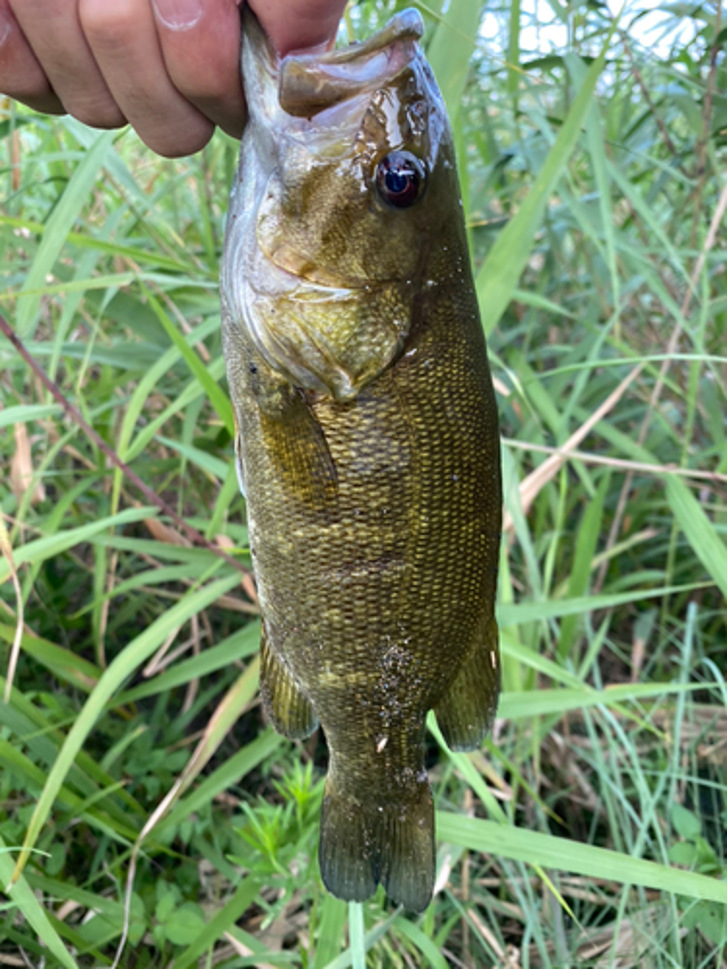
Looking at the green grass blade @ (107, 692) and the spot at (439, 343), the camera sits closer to the spot at (439, 343).
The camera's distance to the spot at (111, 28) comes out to 28.4cm.
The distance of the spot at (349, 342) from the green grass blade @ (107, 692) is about 20.0cm.
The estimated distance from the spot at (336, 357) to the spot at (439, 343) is 3.7cm.
